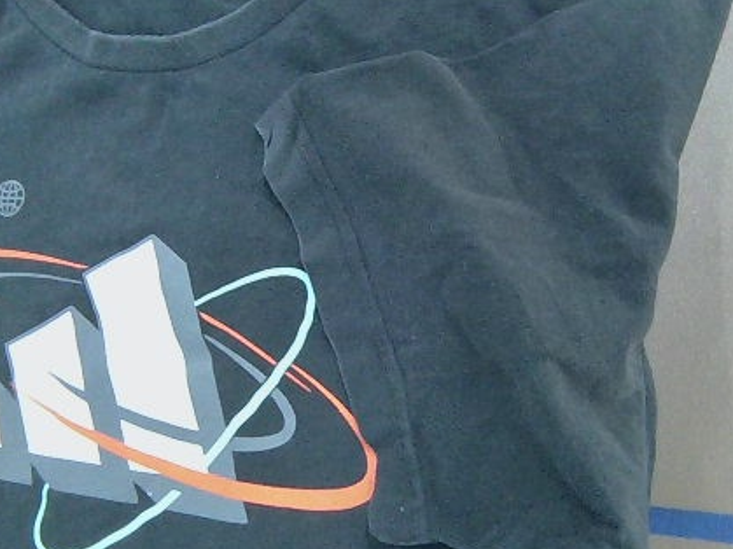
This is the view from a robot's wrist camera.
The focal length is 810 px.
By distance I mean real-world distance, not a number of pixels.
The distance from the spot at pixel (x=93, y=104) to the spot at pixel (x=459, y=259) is 0.197 m.
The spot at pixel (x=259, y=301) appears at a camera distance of 0.339 m.
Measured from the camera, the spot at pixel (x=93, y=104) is 0.380 m away.
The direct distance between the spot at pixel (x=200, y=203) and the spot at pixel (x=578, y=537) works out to 0.207 m.
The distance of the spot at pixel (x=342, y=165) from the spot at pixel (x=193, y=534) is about 0.161 m.
